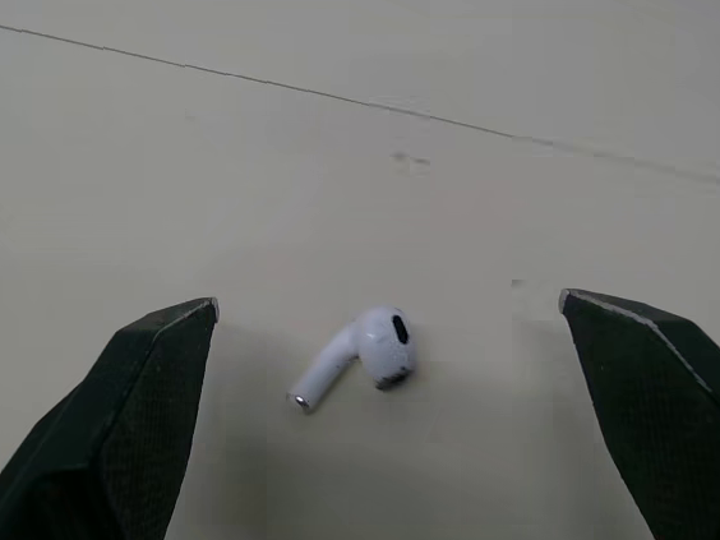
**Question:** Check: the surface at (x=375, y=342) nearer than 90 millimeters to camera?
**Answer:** No

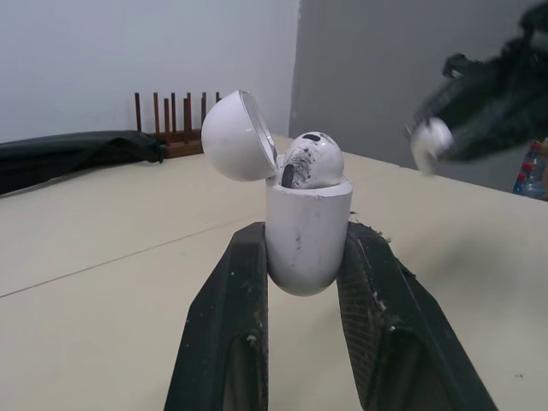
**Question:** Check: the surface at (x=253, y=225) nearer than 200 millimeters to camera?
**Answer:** Yes

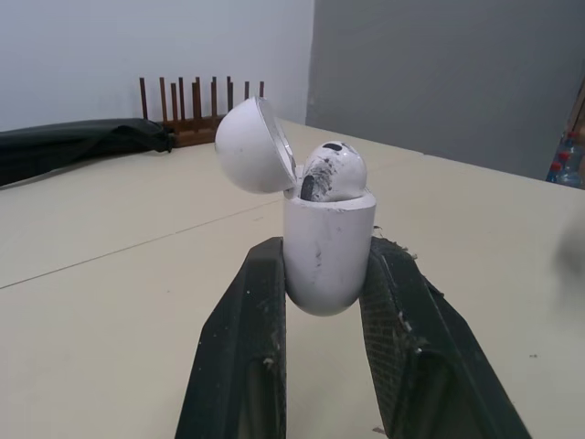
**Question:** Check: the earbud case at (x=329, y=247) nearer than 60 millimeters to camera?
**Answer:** No

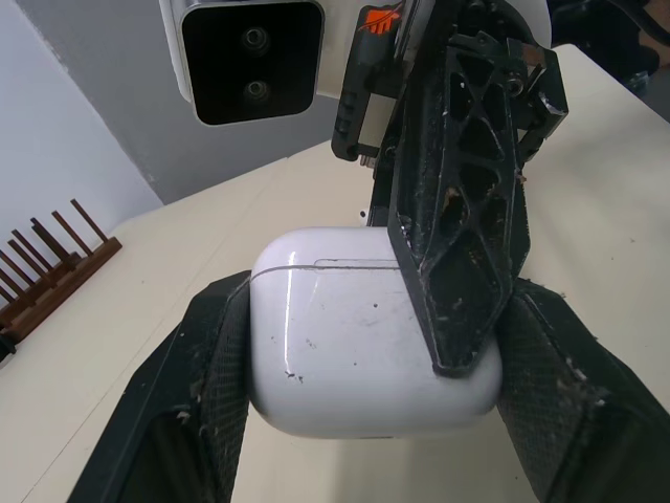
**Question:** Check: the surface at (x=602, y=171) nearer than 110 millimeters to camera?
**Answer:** No

